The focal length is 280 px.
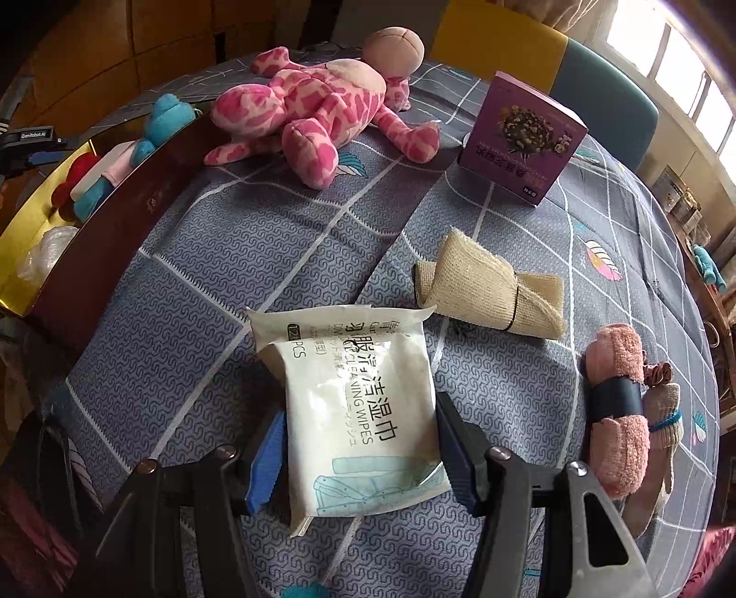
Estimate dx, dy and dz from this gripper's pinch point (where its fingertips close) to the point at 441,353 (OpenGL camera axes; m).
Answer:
(0.040, 0.020, -0.013)

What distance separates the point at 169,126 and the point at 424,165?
24.4 cm

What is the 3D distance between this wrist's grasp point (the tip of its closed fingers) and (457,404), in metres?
0.047

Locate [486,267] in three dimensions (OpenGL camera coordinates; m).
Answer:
(0.067, 0.029, -0.140)

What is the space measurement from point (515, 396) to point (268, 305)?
148 mm

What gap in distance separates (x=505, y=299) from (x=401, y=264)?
6.4 centimetres

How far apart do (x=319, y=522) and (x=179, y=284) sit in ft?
0.475

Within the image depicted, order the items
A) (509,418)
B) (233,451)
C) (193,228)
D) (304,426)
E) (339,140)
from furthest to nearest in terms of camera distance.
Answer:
(339,140)
(193,228)
(509,418)
(304,426)
(233,451)

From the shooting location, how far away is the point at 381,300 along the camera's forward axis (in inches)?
5.86

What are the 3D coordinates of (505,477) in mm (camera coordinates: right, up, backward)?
(39, -43, -61)

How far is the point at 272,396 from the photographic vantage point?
0.123 meters

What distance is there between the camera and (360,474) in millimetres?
88

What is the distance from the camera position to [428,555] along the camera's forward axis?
92 millimetres

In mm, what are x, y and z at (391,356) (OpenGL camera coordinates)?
(12, -14, -111)

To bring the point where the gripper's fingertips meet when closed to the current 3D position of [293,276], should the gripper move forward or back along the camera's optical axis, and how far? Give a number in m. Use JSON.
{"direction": "forward", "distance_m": 0.027}

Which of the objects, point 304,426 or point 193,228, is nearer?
point 304,426

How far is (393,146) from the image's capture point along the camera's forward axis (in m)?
0.251

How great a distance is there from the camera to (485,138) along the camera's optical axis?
0.711ft

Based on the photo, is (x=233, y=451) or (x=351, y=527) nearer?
(x=233, y=451)

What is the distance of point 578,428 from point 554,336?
0.065m

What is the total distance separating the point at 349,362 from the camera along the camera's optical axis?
0.349 feet

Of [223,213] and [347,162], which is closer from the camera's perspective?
[223,213]

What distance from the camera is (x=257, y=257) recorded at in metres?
0.158

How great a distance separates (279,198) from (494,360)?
7.12 inches

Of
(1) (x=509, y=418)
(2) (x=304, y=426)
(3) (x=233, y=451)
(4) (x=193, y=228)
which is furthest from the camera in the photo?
(4) (x=193, y=228)

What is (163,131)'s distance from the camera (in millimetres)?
162

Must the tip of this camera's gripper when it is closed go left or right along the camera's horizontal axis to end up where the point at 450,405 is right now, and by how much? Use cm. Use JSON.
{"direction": "right", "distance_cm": 3.3}
